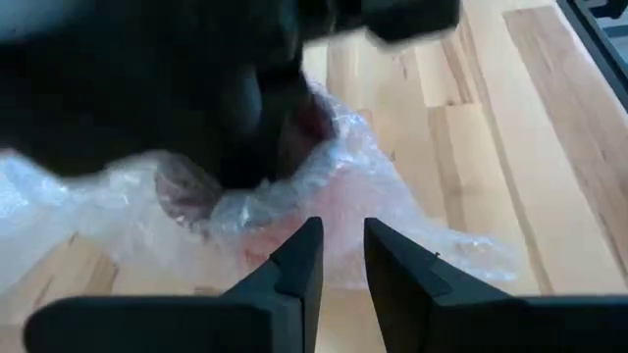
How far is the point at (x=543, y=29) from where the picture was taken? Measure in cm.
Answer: 29.3 cm
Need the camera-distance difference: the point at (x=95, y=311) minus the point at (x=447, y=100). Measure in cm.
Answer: -23.9 cm
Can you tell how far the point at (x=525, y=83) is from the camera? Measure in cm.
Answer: 26.7 cm
